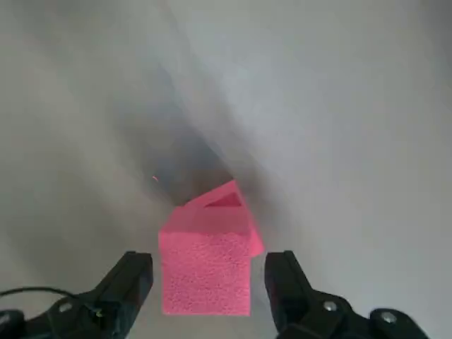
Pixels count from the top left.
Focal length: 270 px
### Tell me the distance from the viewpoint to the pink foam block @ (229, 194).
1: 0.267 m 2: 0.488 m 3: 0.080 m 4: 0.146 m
1: 0.267 m

